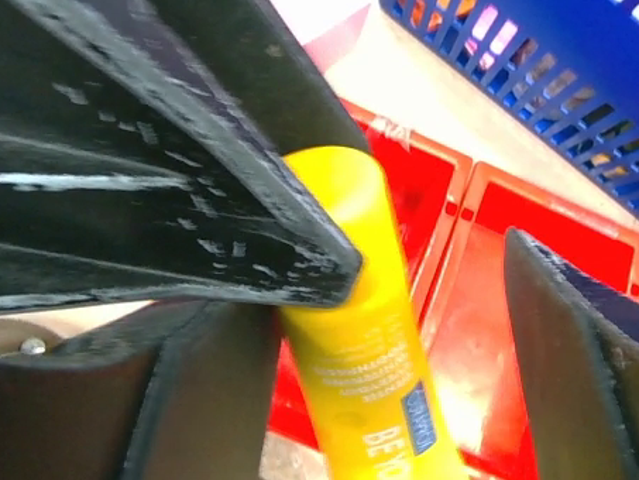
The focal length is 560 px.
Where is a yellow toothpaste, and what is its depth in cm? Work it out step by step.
Location: (385, 442)
Opposite edges: (293, 353), (414, 319)
Size in the image = sqrt((414 - 293)^2 + (353 - 319)^2) = 126 px
Physical size ≈ 2.7 cm
Distance from the camera = focal length * physical size / size in the image = 560 * 2.7 / 126 = 12.0 cm
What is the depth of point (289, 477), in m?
0.322
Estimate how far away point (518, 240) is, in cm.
13.1
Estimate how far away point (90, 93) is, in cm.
7.0
